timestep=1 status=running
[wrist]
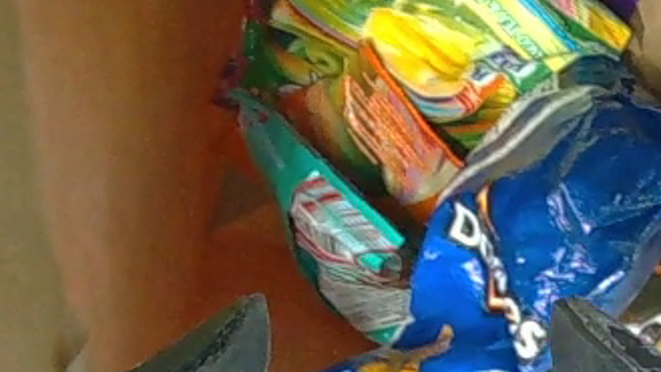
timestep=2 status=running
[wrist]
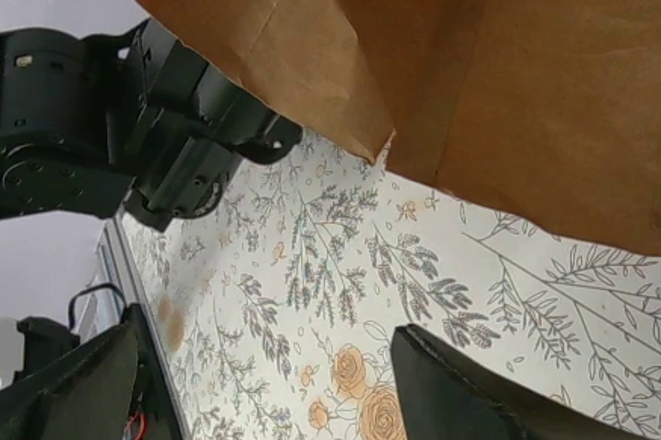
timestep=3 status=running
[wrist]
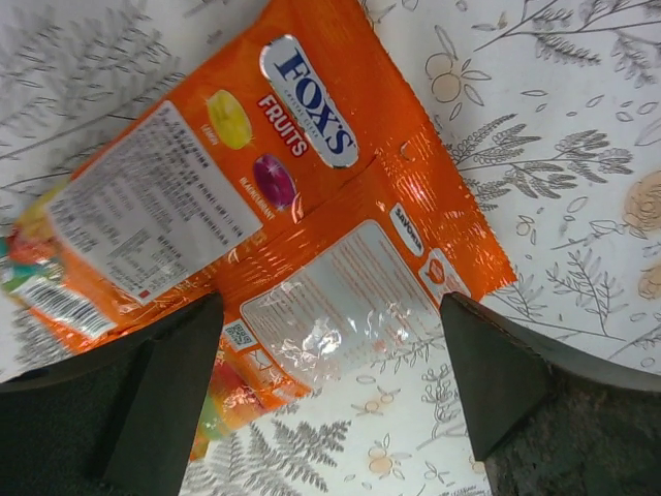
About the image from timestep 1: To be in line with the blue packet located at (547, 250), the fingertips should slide 4 centimetres to the right.
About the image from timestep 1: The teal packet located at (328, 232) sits 18 centimetres from the gripper's fingertips.
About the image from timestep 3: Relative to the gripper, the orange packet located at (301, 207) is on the left.
